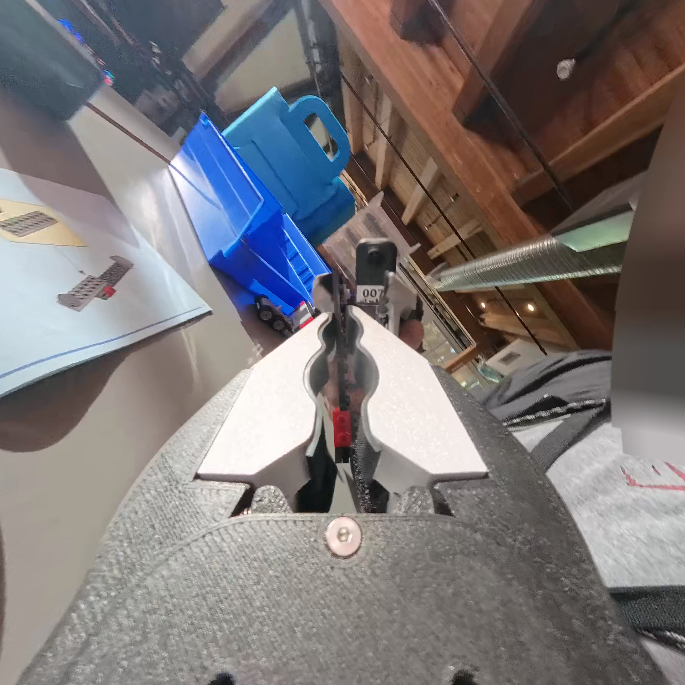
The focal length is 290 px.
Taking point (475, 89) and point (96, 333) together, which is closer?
point (96, 333)

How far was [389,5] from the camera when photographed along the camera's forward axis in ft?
10.92

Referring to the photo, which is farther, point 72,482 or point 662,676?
point 72,482

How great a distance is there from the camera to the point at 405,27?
3256 mm

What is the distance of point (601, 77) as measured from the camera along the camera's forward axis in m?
2.22

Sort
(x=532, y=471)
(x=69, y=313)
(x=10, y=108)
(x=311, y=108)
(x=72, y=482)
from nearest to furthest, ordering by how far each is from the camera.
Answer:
(x=532, y=471)
(x=72, y=482)
(x=69, y=313)
(x=10, y=108)
(x=311, y=108)

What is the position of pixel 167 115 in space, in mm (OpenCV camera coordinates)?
(-1999, -2585, 3277)

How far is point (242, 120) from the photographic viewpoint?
0.69 metres

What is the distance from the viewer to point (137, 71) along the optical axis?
8.938 ft

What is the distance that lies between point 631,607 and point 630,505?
5.3cm

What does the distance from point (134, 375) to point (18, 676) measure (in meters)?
0.11

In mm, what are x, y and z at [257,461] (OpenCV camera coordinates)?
(-20, 28, 67)

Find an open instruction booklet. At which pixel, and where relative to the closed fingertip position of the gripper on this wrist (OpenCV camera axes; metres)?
(74, 296), offset (-0.144, -0.008, 0.002)

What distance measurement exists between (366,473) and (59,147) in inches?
13.90

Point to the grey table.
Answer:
[111, 445]

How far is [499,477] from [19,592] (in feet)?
0.43

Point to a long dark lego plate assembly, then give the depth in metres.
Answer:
[341, 370], 0.132 metres

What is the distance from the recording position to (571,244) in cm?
217.4

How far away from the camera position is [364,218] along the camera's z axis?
1.92 m

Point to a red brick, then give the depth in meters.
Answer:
(341,428), 0.126 meters

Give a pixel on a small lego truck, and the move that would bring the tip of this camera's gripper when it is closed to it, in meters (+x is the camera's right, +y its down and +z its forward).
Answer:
(280,318), offset (-0.085, -0.017, 0.239)

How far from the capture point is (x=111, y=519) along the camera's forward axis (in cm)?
10.7
